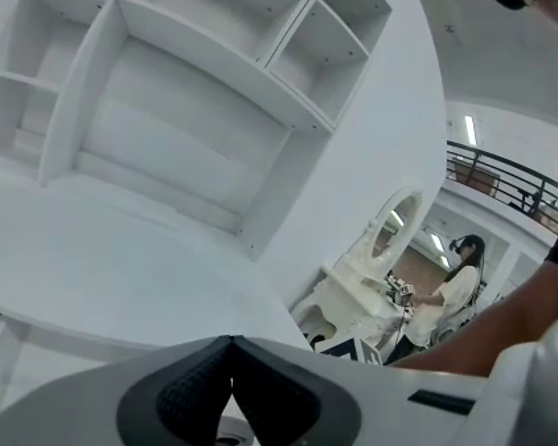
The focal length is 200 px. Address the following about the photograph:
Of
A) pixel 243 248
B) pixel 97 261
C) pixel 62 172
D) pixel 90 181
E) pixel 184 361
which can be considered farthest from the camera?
pixel 243 248

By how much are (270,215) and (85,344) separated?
0.660 m

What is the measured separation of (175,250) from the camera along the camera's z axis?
1.493ft

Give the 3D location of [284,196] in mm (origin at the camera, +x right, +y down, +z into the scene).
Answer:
(22, -93, 715)

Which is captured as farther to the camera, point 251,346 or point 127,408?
point 251,346

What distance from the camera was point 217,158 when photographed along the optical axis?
2.345 ft

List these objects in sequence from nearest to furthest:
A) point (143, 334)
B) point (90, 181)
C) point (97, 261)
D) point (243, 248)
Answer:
point (143, 334) → point (97, 261) → point (90, 181) → point (243, 248)

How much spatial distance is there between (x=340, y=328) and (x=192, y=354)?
121.3 centimetres

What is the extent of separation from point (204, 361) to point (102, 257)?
1.173 ft

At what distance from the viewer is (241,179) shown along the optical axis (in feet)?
2.610

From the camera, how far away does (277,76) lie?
1.557 feet

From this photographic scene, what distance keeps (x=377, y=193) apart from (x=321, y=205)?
18.45 inches

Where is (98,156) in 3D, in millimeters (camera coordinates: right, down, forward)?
(-597, -245, 493)

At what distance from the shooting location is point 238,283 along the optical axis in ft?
1.653

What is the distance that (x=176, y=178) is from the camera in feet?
2.181

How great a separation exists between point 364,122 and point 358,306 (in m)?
0.965

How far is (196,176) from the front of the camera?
0.700 m

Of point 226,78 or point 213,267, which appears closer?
point 213,267

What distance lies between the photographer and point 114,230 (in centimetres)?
35.7

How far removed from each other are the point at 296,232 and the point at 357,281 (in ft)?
2.107

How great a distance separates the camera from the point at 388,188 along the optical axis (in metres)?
1.327

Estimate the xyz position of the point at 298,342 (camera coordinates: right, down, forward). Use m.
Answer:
(0.054, 0.273, 0.427)

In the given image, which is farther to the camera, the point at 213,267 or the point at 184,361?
the point at 213,267
